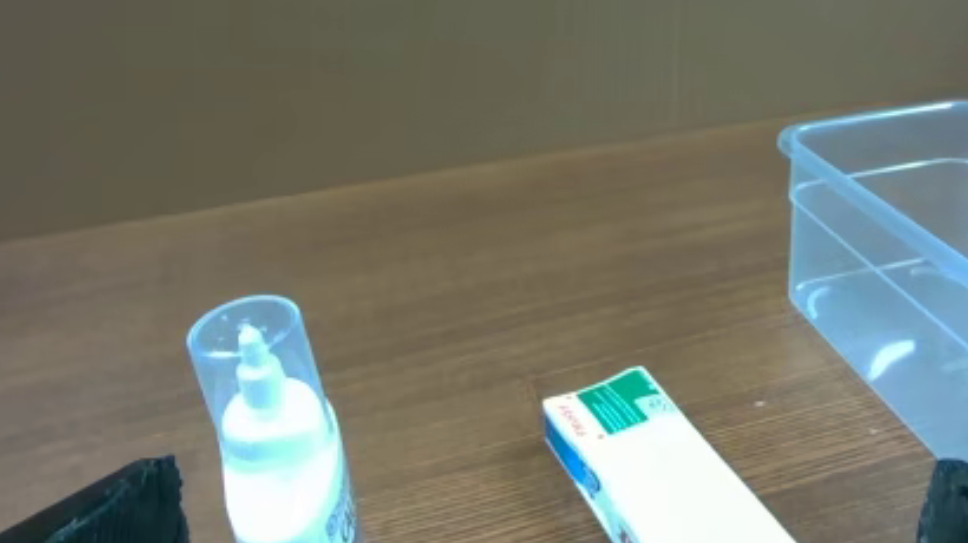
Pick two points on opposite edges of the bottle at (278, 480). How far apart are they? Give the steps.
True size ~ 3.2 cm
Opposite edges: (224, 494), (348, 464)
Size in the image = sqrt((348 - 224)**2 + (494 - 464)**2) = 128 px
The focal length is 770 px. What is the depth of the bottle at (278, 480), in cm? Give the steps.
Distance from the camera = focal length * true size / size in the image = 770 * 3.2 / 128 = 19.2 cm
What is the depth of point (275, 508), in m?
0.197
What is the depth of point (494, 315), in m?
0.447
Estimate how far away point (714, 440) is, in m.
0.348
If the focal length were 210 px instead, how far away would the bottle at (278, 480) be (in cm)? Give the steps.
Distance from the camera = focal length * true size / size in the image = 210 * 3.2 / 128 = 5.2 cm
